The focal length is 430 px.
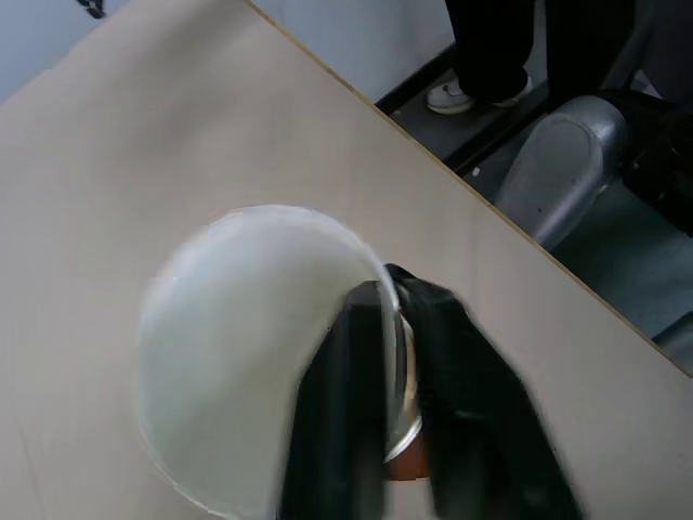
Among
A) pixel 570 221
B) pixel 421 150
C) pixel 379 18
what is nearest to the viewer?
pixel 421 150

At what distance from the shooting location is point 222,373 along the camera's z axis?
4.27 inches

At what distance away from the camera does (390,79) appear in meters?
1.02

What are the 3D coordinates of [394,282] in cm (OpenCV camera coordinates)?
(1.0, 0.4, 9.2)

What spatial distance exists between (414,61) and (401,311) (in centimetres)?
107.0

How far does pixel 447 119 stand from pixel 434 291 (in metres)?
1.06

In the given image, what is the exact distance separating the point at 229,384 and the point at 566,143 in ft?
1.23

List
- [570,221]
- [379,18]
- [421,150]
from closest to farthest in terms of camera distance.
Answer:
[421,150], [570,221], [379,18]

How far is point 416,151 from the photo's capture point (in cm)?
33.1

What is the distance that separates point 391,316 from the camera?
8.2 cm

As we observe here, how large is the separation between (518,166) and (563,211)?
0.205 ft

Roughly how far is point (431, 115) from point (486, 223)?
85.0 centimetres

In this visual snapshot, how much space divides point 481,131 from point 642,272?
0.47 m

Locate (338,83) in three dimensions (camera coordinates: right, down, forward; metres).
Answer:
(-0.009, -0.155, 0.367)

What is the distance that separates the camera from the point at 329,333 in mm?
74

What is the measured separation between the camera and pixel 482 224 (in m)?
0.30

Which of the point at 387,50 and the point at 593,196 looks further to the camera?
the point at 387,50

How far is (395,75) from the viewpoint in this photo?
1.02 m

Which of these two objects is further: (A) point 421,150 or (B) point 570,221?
(B) point 570,221

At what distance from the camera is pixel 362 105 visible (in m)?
0.35

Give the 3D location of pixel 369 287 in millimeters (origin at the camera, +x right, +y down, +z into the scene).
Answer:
(4, 5, 89)

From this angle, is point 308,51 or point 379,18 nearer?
point 308,51

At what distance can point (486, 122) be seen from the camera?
1018mm
